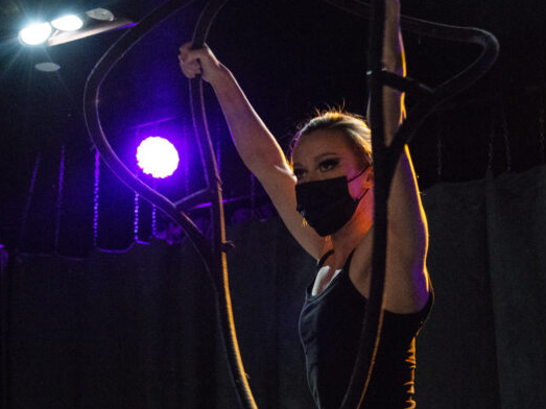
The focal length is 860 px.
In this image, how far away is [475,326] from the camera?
3.78 m

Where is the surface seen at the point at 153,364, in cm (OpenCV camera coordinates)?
(-64, 86, 462)

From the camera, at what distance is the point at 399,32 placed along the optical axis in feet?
5.32

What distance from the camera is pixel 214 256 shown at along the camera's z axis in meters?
1.95

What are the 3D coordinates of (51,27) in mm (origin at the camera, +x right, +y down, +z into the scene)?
(-1048, -837, 4121)

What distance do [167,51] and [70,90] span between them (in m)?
0.74

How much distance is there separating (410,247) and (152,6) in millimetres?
2542

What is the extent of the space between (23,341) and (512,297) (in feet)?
9.23

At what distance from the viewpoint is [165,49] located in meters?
4.39

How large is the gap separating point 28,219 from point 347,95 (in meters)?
2.21

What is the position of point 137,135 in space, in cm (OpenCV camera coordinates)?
(-81, -41, 516)

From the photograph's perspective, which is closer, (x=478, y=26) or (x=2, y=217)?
(x=478, y=26)

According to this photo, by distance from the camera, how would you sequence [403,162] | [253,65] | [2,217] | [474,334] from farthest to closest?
[2,217] > [253,65] > [474,334] > [403,162]

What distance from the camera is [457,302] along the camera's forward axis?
3825mm

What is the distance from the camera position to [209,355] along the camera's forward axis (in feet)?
14.9

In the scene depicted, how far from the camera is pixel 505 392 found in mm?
3577

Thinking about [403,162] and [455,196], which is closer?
[403,162]

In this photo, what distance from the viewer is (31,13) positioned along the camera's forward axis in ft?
12.9

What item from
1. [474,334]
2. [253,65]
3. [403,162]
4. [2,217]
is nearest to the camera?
[403,162]

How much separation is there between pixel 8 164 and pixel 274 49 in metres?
2.08

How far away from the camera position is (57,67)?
4499mm

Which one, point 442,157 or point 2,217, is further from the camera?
point 2,217

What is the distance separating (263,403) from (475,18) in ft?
6.88
